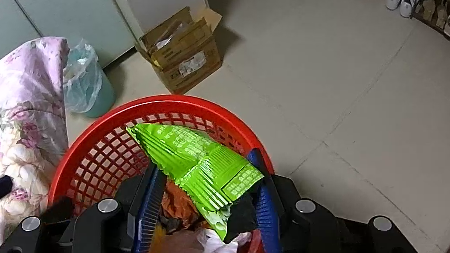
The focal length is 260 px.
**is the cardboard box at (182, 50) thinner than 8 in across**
no

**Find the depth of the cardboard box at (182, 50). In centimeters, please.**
roughly 100.1 cm

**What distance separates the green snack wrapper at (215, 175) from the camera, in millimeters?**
roughly 93 mm

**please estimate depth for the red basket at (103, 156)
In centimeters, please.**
roughly 25.7 cm

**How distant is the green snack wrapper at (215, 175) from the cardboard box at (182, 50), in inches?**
roughly 36.8 in

